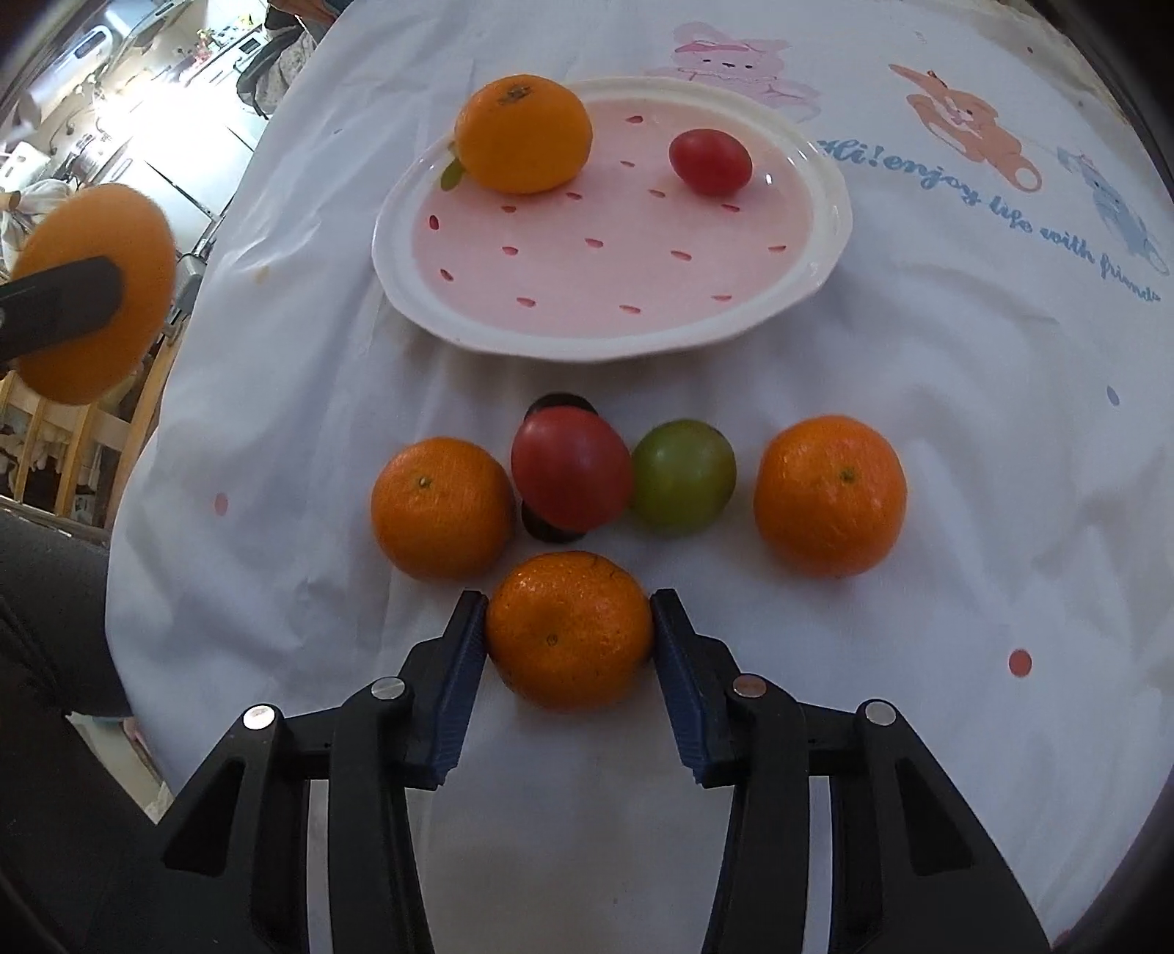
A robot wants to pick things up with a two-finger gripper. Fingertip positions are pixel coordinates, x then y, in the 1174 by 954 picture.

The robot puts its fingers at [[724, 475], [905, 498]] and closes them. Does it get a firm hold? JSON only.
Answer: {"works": true}

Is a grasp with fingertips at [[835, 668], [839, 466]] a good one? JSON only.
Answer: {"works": false, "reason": "finger_hits_object"}

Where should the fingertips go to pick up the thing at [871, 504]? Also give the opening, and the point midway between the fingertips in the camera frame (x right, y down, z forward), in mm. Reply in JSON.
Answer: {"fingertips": [[742, 423], [894, 594]], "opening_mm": 66, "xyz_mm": [69, 5, 109]}

